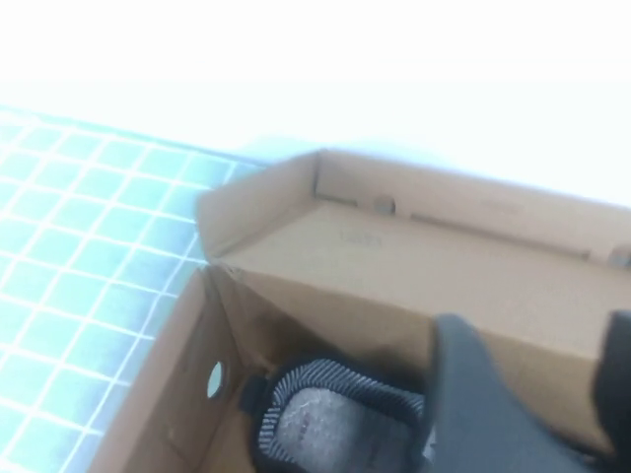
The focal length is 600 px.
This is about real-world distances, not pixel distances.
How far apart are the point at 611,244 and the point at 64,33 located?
477 mm

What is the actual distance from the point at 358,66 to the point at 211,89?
139 millimetres

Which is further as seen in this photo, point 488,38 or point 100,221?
point 100,221

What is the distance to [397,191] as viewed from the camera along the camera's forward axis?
1.656 ft

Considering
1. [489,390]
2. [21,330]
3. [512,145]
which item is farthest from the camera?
[21,330]

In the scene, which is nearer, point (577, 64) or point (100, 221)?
point (577, 64)

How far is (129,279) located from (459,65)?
0.33 metres

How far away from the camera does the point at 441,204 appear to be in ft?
1.64

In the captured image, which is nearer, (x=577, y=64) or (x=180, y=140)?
(x=577, y=64)

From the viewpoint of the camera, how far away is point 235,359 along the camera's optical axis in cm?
41.1

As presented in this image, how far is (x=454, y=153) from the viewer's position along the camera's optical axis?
1.510ft

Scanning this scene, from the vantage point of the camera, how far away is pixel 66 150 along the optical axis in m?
0.66

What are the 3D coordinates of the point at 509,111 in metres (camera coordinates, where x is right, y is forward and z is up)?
(0.134, 0.412, 0.094)

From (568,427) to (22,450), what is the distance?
0.47 m

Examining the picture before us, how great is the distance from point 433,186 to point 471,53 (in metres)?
0.13

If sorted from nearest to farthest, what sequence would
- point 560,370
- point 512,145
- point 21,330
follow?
point 560,370 < point 512,145 < point 21,330

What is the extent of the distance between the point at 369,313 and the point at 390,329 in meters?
0.02

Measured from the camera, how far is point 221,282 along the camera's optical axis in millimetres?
367

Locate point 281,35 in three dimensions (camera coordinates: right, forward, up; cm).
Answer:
(-2.2, 41.9, 14.8)

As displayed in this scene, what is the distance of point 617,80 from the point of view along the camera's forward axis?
0.37 m

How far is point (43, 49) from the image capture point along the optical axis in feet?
1.75

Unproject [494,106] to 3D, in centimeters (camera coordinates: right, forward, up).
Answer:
(12.4, 41.3, 9.7)

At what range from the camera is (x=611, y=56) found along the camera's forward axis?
0.35 m
